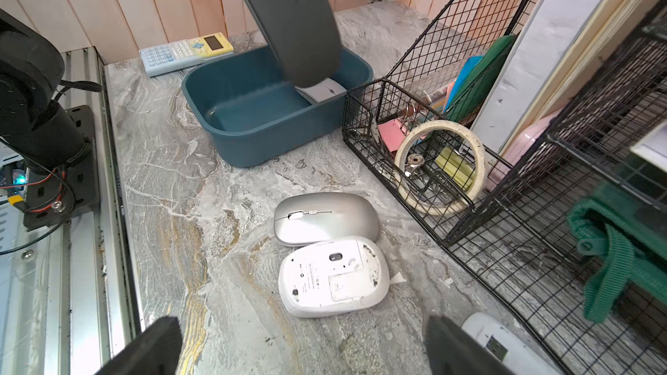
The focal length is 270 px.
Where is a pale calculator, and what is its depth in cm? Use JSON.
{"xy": [171, 56], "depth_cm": 50.4}
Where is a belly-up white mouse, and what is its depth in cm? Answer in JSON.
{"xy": [332, 279], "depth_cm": 23.6}
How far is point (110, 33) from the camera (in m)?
0.547
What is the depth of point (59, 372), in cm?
21.8
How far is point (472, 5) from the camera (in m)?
0.579
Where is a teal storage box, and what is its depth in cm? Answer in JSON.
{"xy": [244, 85], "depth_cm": 42.4}
